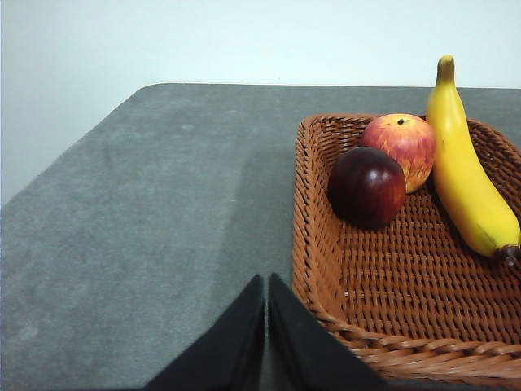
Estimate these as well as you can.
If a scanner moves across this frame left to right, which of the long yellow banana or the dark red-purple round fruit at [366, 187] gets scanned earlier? the dark red-purple round fruit
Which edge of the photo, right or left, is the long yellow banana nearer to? right
